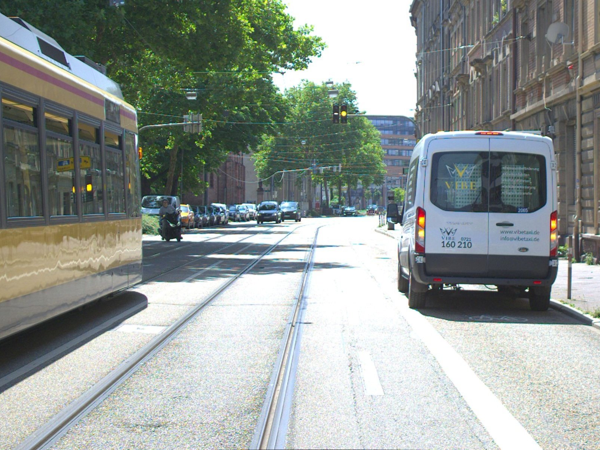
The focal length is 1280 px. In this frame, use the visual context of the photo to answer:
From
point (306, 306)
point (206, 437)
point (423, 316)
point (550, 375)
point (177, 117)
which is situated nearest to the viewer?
point (206, 437)

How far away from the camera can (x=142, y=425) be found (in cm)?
893

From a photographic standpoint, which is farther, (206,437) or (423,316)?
(423,316)

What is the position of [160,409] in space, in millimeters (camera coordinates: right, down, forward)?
(-1029, 1349, 9470)

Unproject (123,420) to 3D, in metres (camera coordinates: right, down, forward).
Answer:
(-1.25, 1.38, 9.12)

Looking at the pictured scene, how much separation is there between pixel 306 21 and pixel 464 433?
42242 millimetres

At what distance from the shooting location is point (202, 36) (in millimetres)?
43324

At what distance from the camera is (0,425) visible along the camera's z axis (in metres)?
8.79

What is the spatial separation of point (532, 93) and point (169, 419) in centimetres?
3320

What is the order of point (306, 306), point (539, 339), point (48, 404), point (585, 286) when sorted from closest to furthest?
point (48, 404) < point (539, 339) < point (306, 306) < point (585, 286)

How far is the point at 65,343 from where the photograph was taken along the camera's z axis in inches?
542

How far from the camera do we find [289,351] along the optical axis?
1344cm

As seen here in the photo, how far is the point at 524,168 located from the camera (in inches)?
692

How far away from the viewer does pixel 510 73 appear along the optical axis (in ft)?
152

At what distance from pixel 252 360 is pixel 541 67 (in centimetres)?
2835

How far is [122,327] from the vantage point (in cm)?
1569

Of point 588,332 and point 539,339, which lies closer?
point 539,339

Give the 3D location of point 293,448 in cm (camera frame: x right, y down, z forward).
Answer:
(-4, 139, 804)

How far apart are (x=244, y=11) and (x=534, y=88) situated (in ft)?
31.1

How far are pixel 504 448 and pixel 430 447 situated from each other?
0.47m

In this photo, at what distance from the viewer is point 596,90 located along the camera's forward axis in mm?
30373

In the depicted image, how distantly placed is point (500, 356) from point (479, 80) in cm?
4403

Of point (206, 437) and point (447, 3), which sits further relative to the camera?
point (447, 3)
